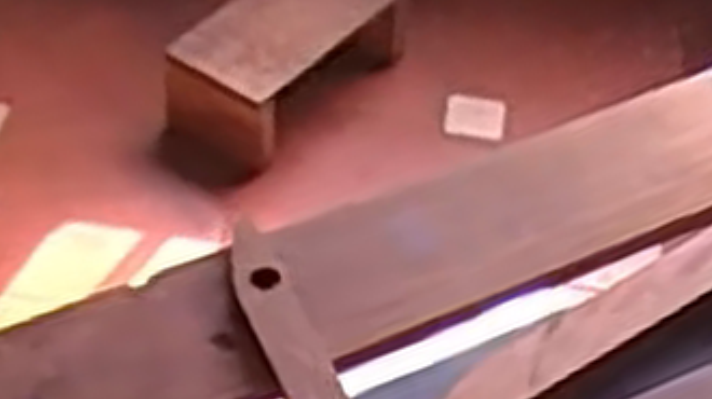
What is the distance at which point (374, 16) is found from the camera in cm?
207.4

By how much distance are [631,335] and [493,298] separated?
0.090 metres

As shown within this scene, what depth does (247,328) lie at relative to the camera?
0.881 metres

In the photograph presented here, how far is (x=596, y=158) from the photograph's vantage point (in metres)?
0.985

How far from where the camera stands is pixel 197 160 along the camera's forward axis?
2027mm

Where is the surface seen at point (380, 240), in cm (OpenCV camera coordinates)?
(1.3, 2.2, 91.9)

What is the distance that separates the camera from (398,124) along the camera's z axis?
2.092 metres

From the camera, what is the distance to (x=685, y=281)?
0.882 m

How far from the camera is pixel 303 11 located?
201.2 centimetres

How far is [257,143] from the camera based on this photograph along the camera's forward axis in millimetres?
2014

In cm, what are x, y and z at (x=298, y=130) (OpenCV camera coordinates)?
(-6.8, -8.2, 206.1)

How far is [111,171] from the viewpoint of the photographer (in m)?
2.033

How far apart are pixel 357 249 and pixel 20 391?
0.622ft

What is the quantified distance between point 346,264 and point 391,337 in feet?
0.160

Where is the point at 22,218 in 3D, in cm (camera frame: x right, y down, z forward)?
(-37.4, 2.2, 194.5)
